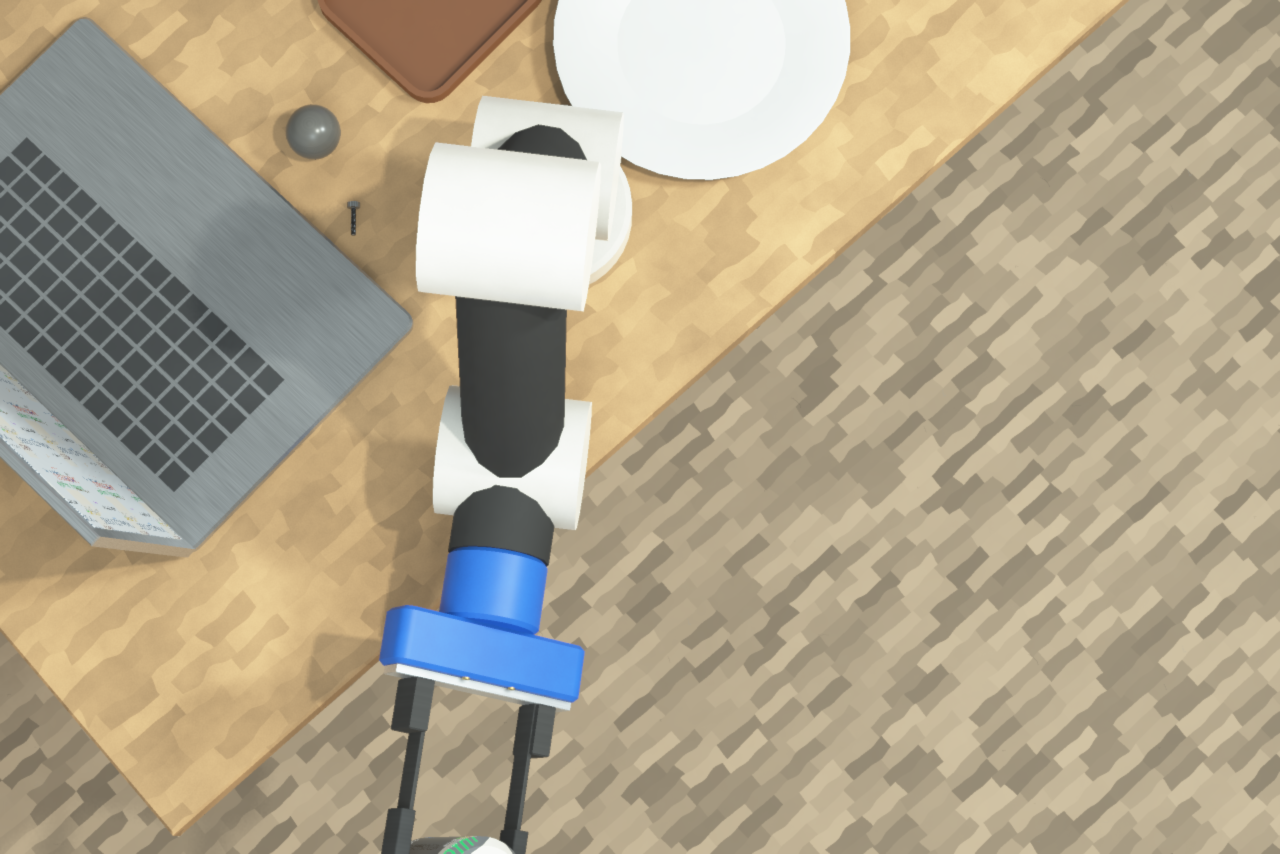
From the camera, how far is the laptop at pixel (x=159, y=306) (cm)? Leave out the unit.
163
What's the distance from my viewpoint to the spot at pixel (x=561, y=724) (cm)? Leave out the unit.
245
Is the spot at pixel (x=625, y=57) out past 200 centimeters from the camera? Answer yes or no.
No
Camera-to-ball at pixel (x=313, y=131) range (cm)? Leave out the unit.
163
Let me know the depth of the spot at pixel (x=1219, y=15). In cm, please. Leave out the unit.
259
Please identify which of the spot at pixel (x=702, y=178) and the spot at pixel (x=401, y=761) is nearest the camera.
spot at pixel (x=702, y=178)
